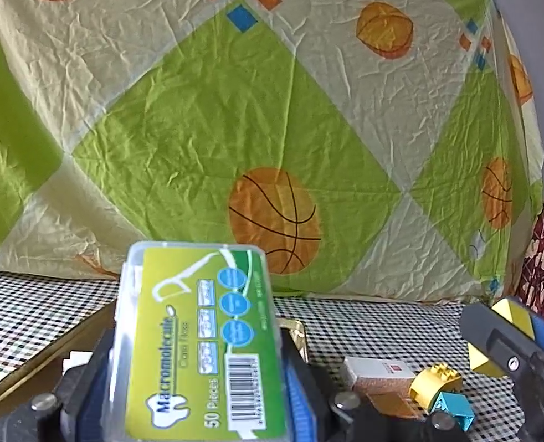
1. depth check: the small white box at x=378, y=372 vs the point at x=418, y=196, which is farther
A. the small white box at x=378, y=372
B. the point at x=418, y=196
B. the point at x=418, y=196
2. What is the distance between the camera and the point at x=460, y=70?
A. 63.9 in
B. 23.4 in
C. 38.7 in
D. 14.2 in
B. 23.4 in
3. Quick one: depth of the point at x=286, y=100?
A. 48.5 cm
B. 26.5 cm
A. 48.5 cm
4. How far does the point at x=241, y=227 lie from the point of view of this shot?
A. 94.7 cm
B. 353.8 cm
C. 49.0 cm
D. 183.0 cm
C. 49.0 cm
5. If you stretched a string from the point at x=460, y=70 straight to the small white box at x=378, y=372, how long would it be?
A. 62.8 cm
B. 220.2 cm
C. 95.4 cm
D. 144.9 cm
A. 62.8 cm
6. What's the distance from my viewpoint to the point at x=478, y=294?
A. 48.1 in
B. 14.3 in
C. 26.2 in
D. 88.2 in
C. 26.2 in
